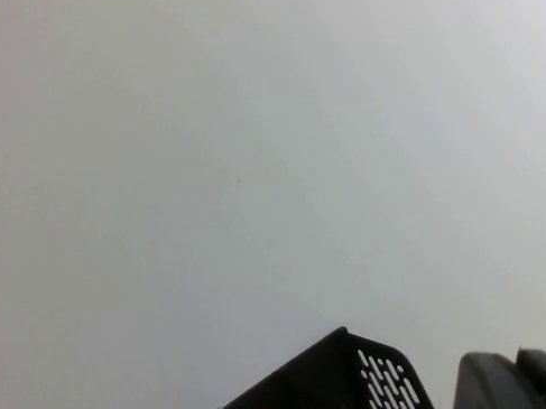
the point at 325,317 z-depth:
0.686 metres
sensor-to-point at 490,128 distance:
0.799 metres
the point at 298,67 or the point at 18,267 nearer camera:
The point at 18,267
